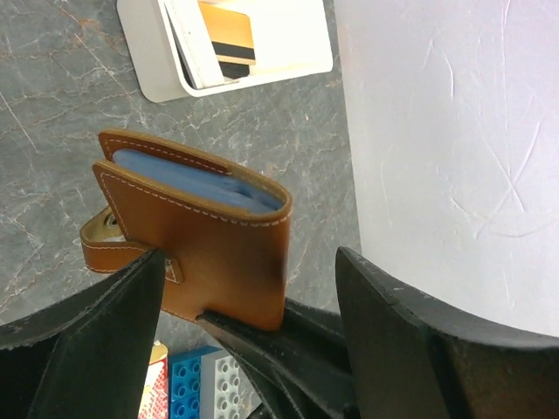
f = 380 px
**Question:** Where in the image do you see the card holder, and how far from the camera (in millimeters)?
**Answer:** x=209, y=240, 138 mm

